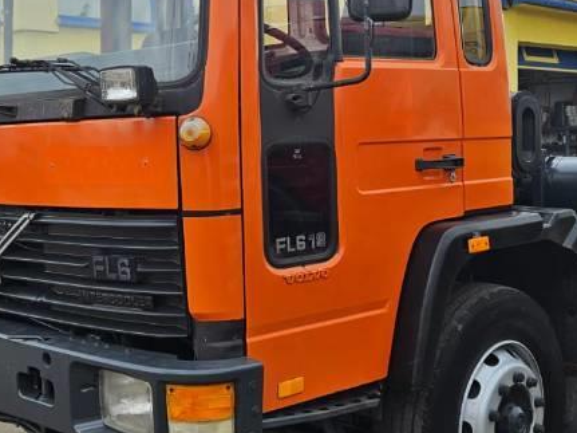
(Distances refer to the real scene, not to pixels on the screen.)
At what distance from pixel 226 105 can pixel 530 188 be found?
87.0 inches

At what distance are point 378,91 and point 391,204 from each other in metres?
0.40

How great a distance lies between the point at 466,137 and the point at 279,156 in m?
0.99

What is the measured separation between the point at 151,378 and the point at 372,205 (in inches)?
38.5

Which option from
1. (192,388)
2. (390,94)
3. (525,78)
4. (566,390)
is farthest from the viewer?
(525,78)

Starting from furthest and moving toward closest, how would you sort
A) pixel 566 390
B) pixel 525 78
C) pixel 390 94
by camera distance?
pixel 525 78
pixel 566 390
pixel 390 94

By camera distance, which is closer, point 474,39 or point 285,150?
point 285,150

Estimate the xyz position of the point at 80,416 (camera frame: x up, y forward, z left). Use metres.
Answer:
(-0.60, 2.92, 0.62)

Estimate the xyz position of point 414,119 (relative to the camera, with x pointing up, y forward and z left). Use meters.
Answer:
(0.35, 3.39, -0.46)

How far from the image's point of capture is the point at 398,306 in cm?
333

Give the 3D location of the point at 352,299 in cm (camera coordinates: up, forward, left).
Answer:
(-28, 317, -22)

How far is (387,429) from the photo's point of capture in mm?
3342

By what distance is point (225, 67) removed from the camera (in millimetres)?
2810

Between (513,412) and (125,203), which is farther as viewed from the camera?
(513,412)

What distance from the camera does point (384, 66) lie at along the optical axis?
10.8 feet

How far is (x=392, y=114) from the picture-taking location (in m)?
3.30

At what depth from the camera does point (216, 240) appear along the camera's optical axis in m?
2.78

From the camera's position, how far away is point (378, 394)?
3293 mm

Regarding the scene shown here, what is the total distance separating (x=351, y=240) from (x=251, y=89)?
0.64 m

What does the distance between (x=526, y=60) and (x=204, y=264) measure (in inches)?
524

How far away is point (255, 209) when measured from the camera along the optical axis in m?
2.87

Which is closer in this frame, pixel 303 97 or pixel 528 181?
pixel 303 97

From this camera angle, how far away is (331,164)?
3106 millimetres
